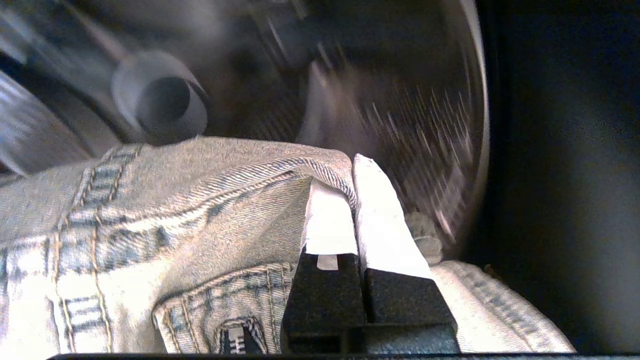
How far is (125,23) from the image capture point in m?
0.415

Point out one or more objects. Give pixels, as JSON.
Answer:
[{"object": "clothes", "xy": [150, 220]}]

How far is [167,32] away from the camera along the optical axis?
1.433 ft

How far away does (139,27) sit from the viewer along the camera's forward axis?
16.65 inches
